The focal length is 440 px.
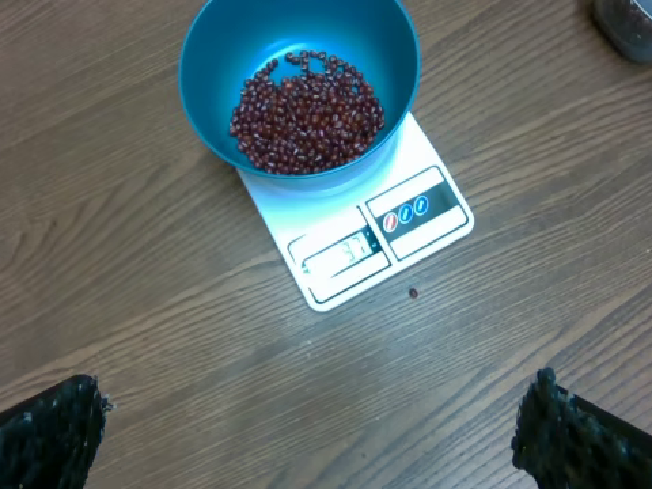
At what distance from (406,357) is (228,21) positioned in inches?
11.77

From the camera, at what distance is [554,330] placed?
0.35 metres

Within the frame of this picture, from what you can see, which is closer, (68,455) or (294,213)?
(68,455)

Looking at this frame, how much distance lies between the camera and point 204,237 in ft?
1.28

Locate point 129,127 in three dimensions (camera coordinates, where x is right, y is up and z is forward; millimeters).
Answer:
(-187, 112, 416)

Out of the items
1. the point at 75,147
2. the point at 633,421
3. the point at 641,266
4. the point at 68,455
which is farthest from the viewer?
the point at 75,147

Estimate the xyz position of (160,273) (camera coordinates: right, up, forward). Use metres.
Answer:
(-0.145, -0.025, 0.385)

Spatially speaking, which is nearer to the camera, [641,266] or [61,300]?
[641,266]

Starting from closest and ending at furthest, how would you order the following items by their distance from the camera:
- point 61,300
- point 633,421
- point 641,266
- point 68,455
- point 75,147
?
point 68,455, point 633,421, point 641,266, point 61,300, point 75,147

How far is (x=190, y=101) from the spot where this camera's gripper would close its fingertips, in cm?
27.0

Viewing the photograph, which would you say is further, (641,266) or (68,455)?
(641,266)

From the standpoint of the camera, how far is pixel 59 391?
8.1 centimetres

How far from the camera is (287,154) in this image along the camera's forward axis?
344 millimetres

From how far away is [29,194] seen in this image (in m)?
0.41

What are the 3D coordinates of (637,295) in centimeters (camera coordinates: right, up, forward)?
(25.2, -4.1, 35.7)

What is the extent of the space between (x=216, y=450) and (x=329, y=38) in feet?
1.15

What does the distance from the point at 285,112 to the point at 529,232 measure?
0.23 meters

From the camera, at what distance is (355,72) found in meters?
0.36

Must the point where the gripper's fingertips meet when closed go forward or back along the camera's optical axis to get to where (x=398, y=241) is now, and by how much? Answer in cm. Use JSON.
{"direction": "forward", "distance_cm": 26.5}

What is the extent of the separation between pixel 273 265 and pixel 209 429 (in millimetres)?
144

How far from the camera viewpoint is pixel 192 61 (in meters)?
0.32

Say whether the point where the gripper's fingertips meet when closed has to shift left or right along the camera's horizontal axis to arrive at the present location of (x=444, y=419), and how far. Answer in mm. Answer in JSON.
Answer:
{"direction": "right", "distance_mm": 96}

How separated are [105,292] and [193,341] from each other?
93mm

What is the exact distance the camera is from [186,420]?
14.09 inches

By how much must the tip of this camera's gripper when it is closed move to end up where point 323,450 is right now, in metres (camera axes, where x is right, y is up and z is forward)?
(0.001, -0.129, 0.252)

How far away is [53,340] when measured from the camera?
37.8 cm

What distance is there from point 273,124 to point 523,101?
226mm
